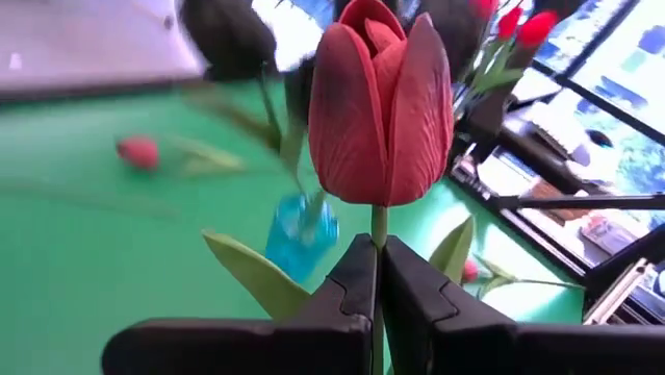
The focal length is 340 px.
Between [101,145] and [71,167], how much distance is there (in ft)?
0.163

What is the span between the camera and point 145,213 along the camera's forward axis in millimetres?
372

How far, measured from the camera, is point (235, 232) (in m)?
0.402

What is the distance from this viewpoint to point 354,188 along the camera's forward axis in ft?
0.312

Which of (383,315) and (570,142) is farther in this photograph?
(570,142)

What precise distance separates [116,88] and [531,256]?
0.747m

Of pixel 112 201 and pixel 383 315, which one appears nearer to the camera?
pixel 383 315

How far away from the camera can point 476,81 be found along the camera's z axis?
23.39 inches

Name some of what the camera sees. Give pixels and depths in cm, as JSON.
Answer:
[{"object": "pinkish-red tulip", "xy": [381, 104], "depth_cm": 8.6}]

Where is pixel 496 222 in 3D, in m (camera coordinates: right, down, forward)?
(0.325, 0.069, 0.660)

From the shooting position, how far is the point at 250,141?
0.536 meters

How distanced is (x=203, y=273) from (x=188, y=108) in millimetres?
296

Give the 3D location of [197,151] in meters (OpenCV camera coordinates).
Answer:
(-0.189, -0.050, 0.472)

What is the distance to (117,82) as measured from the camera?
491 millimetres

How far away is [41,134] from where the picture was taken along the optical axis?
0.389m

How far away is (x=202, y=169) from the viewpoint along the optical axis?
45.3cm

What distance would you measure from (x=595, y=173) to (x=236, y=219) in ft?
3.246

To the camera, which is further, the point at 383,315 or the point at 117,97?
the point at 117,97
